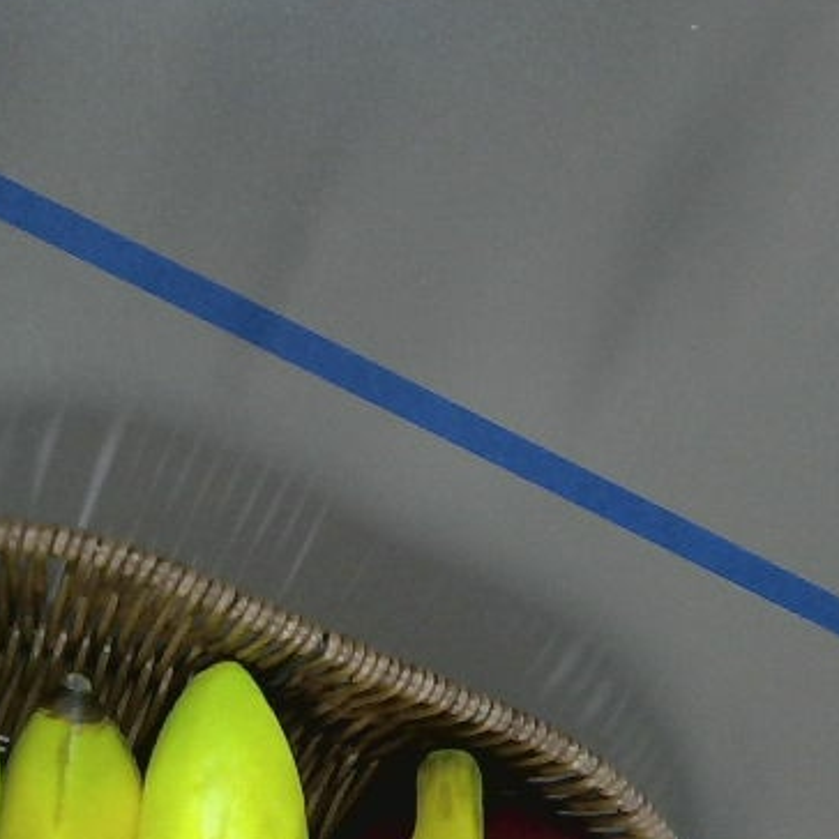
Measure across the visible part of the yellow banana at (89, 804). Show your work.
True size ≈ 3.0 cm
Edge pixels: (2, 799), (138, 808)
Size in pixels = √((138 − 2)² + (808 − 799)²) = 136 px
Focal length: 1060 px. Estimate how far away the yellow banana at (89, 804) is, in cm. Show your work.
Depth = focal length × true size / size in pixels = 1060 × 3.0 / 136 = 23.4 cm
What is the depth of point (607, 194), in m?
0.282
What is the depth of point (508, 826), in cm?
25.5
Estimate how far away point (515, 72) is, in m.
0.275
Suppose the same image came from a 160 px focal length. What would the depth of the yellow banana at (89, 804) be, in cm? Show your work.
Depth = focal length × true size / size in pixels = 160 × 3.0 / 136 = 3.5 cm
